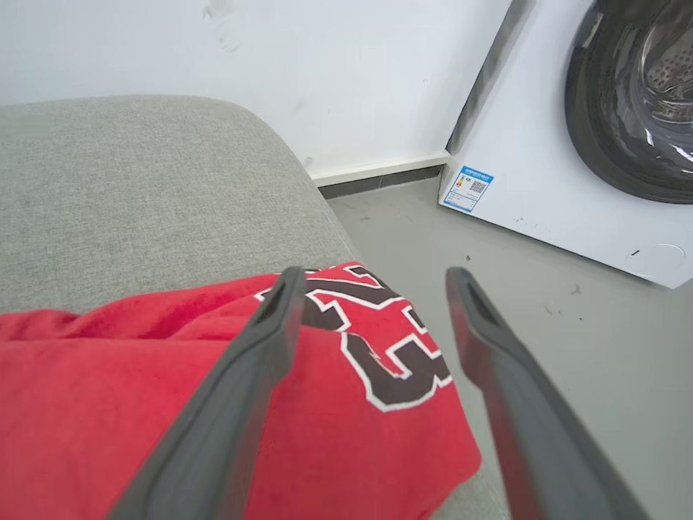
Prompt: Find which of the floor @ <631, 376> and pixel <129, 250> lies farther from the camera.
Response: the floor @ <631, 376>

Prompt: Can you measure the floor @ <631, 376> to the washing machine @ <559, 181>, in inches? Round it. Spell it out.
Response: seventeen inches

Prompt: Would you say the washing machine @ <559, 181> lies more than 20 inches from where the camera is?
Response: yes

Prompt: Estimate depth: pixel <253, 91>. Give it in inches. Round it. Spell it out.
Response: twenty-two inches

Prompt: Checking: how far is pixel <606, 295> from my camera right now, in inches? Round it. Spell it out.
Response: thirty-two inches

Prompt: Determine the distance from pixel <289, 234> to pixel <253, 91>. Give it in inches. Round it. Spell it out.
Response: sixteen inches

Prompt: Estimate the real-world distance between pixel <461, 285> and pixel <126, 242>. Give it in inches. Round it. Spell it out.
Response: eight inches

